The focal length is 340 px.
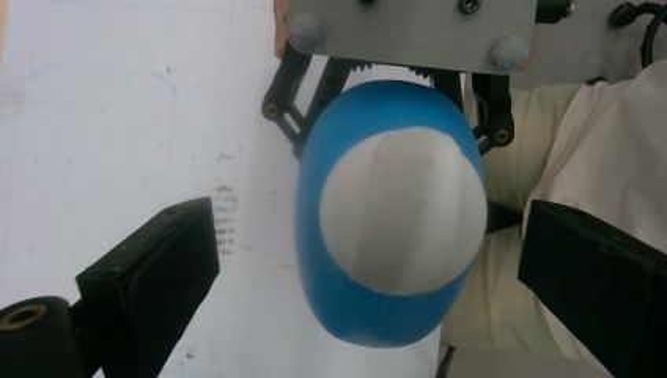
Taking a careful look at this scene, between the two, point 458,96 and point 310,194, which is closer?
point 310,194

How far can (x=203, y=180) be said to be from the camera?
36.4 cm

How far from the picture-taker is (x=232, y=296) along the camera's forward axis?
36.0 cm

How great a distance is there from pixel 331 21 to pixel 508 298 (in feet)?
1.548

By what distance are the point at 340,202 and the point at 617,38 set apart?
4.403 feet

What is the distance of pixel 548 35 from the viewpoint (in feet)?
3.337

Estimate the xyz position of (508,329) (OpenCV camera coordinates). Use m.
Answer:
(0.230, 0.184, 0.445)

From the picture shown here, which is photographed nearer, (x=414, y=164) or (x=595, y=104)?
(x=414, y=164)

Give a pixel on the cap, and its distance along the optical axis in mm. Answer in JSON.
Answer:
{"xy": [403, 211], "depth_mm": 61}

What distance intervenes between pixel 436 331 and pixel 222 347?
22.4 cm

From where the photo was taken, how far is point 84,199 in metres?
0.371

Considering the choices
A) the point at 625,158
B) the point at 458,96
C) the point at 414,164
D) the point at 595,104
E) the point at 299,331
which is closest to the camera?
the point at 414,164

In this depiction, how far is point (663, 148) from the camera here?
35.6cm

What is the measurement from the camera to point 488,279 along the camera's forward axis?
46.6 centimetres

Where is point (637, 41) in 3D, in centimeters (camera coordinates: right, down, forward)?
(89.9, -43.6, 100.4)

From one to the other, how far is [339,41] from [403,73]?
294mm

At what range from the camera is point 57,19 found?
374 mm

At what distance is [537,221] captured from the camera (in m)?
0.104
